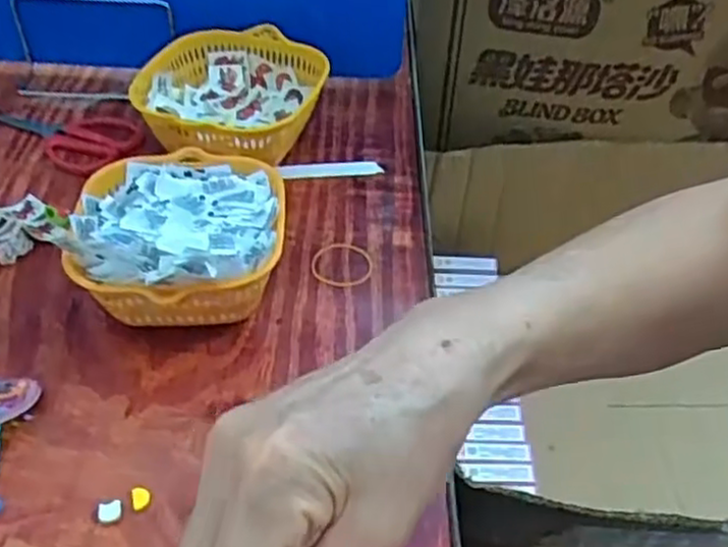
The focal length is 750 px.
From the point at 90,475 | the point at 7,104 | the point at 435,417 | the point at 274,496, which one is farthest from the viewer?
the point at 7,104

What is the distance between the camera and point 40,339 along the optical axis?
49.7cm

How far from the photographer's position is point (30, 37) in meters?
0.74

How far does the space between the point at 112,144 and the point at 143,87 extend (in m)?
0.06

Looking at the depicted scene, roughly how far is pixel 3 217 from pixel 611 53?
0.60 metres

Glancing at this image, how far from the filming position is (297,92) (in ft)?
2.16

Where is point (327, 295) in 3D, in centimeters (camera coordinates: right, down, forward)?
(-2.6, 1.6, 53.3)

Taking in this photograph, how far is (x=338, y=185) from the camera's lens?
2.072ft

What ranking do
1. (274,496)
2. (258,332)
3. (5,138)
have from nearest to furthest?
(274,496) < (258,332) < (5,138)

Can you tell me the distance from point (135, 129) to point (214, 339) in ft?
0.84

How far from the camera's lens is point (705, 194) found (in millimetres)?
353

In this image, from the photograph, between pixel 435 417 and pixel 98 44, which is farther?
pixel 98 44

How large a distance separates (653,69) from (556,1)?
0.428ft

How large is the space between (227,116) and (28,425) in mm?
308

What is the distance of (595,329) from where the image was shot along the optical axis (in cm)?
28.9

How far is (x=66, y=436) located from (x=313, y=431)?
0.921ft

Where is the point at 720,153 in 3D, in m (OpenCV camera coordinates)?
(0.414, -0.140, 0.872)

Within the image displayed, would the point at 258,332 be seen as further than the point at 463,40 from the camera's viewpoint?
No

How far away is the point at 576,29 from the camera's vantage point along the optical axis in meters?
0.77

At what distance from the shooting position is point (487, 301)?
285 mm

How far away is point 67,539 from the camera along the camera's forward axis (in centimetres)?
40.1

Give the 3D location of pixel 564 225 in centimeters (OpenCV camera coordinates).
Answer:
(24.6, -5.9, 92.2)

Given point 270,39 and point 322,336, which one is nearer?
point 322,336
